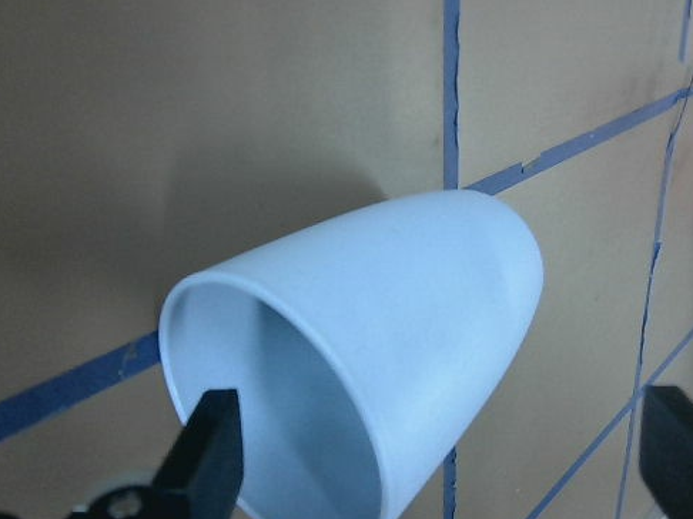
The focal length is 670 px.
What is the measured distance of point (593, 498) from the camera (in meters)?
0.504

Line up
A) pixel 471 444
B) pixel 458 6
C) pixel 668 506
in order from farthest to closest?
pixel 471 444, pixel 458 6, pixel 668 506

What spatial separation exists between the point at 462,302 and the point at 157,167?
84 mm

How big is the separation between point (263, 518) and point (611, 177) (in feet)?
0.940

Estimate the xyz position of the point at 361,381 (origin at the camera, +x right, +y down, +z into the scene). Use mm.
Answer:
(3, 24, 135)

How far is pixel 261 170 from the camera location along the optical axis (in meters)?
0.195

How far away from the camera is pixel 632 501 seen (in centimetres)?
58.8

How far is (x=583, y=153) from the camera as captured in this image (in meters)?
0.342

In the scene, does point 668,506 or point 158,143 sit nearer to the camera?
point 668,506

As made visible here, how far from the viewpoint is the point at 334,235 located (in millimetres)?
163

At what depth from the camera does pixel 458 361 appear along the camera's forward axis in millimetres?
159

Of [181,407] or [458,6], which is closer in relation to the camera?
[181,407]

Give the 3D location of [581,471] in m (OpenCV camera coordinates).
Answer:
(0.166, 0.150, 0.466)

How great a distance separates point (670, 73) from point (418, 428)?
13.77 inches

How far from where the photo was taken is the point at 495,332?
0.173 meters

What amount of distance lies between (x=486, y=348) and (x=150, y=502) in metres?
0.094

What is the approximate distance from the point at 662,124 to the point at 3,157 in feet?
1.271

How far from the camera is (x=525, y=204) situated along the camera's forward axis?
1.022ft

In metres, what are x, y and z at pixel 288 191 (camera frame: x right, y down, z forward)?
(-0.018, -0.021, 0.205)

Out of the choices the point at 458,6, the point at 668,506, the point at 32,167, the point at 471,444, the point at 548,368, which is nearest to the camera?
the point at 668,506

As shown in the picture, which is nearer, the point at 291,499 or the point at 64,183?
the point at 64,183

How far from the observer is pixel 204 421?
0.129 meters

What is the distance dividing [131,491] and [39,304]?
7.2 centimetres
